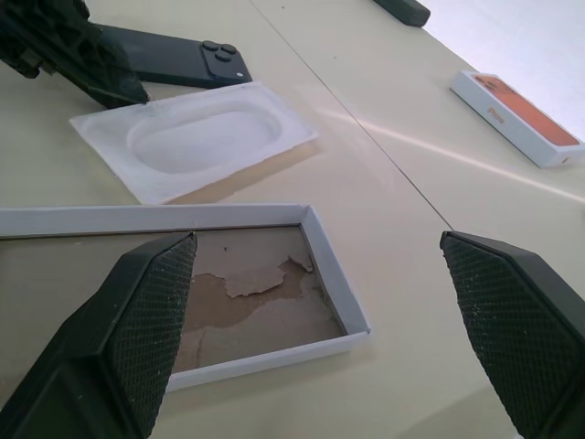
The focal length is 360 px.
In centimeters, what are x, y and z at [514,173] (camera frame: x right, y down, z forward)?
(26.3, -5.3, 41.5)

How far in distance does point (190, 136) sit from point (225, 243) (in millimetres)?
101

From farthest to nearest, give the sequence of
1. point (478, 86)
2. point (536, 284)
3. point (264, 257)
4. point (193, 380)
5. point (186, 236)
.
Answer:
point (478, 86) > point (264, 257) > point (193, 380) > point (186, 236) > point (536, 284)

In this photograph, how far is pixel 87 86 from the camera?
23.7 centimetres

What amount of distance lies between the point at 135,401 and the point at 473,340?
0.075 metres

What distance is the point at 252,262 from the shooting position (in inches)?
8.21

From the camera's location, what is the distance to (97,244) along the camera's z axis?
187 mm

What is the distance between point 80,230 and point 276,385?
0.126m

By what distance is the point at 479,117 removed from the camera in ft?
1.637

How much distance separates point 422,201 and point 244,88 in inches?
7.62

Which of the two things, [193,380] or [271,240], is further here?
[271,240]

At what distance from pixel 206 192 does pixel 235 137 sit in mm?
69

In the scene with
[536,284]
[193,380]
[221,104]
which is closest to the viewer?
[536,284]

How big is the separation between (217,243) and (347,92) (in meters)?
0.287

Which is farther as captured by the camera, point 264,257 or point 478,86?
point 478,86

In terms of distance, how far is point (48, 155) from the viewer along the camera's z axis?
0.703 ft

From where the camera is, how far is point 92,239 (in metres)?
0.188

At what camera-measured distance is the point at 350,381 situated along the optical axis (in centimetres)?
17.9

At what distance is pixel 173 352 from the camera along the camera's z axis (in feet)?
0.268

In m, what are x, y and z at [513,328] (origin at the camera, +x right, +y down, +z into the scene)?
(0.044, 0.022, 0.070)

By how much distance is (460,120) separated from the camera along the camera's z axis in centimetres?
47.3

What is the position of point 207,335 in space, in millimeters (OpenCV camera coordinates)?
(-38, 55, 171)
